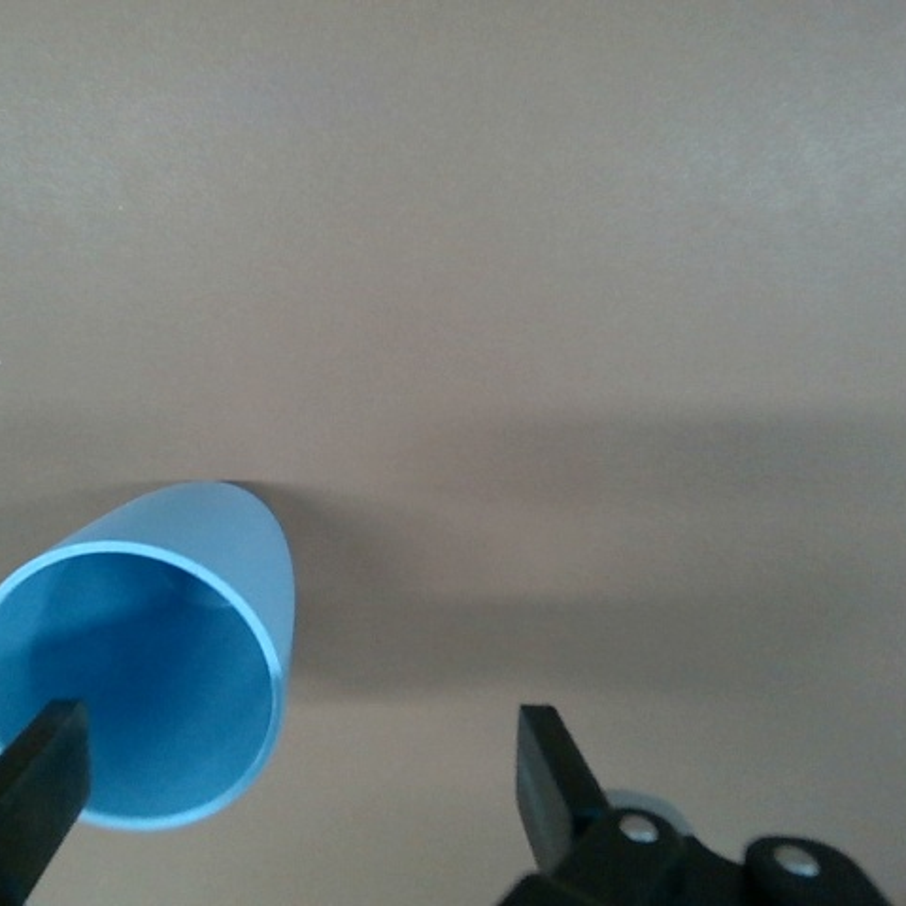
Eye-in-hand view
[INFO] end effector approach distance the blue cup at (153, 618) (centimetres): 10.2
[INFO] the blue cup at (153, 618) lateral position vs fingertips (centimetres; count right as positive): -6.3
